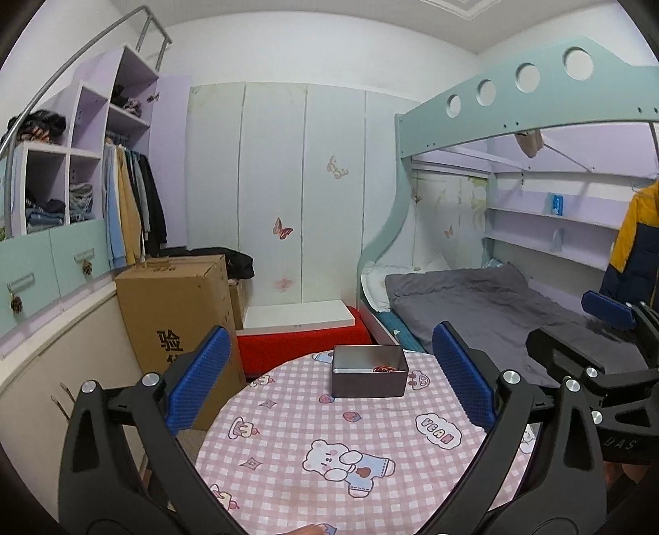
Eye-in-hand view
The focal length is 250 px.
Between the surface at <461, 212> and the tin @ <369, 377>, which is further from where the shot was taken? The surface at <461, 212> lies farther out.
Is the surface at <542, 177> nearer to the point the photo was taken from than the surface at <458, 96>? Answer yes or no. No
Quick check: how far is the tin @ <369, 377> from the surface at <153, 365>, in feet? A rough figure will do. approx 3 ft
I want the one farther from the camera, the surface at <248, 286> or the surface at <153, 365>. The surface at <248, 286> sits farther back.
What is the distance between the surface at <458, 96> and the surface at <358, 165>, measured point to point, in feet? A rough figure will do. The distance is about 3 ft.
